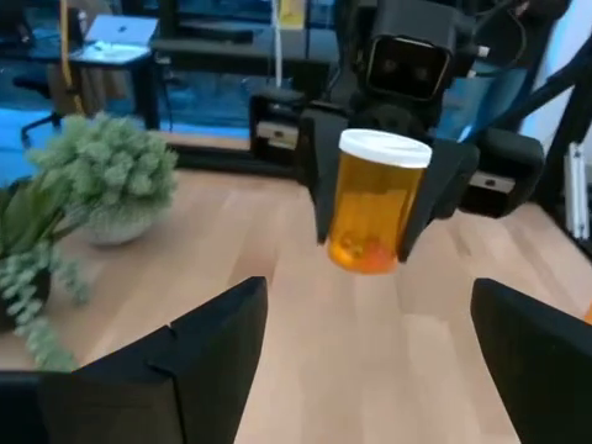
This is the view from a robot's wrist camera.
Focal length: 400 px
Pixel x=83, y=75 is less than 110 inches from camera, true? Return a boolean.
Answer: True
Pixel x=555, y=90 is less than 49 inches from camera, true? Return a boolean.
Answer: True
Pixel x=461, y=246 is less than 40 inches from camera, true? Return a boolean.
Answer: True
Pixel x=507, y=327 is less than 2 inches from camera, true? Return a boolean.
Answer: False
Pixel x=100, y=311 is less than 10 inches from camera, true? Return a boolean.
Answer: False
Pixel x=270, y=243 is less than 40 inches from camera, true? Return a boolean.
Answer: True
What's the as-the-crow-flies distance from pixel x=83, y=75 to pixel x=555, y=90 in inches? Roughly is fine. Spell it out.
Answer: Seventy-four inches
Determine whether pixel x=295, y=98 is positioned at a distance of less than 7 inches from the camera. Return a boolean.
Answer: False
